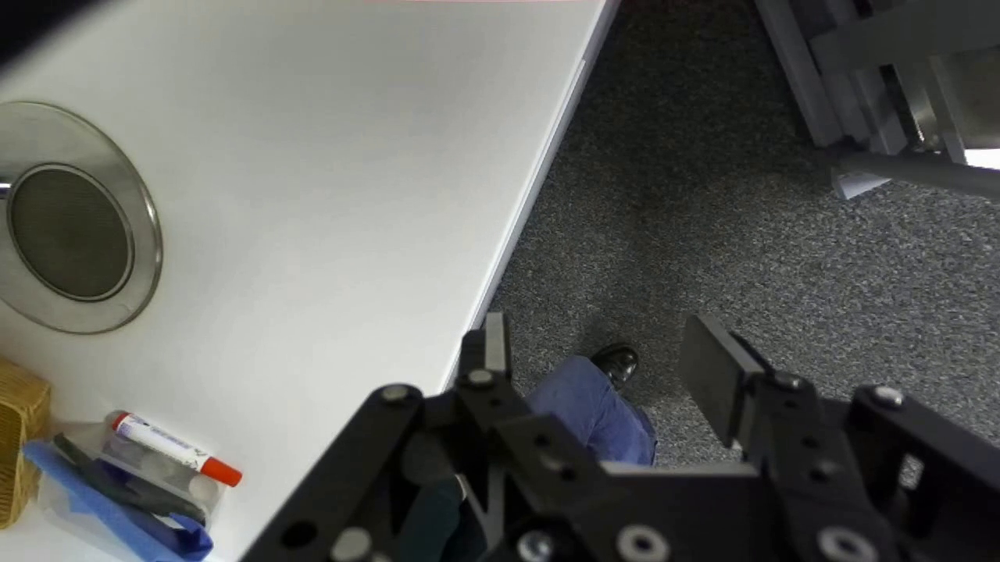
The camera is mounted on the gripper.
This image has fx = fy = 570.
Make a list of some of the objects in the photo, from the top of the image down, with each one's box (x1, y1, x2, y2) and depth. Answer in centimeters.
1. gray metal frame: [756, 0, 1000, 199], 111.1 cm
2. round metal sink strainer: [0, 102, 162, 333], 52.6 cm
3. black shoe: [591, 343, 638, 389], 143.9 cm
4. red and white marker: [111, 412, 242, 486], 56.5 cm
5. clear plastic container: [64, 423, 224, 529], 56.6 cm

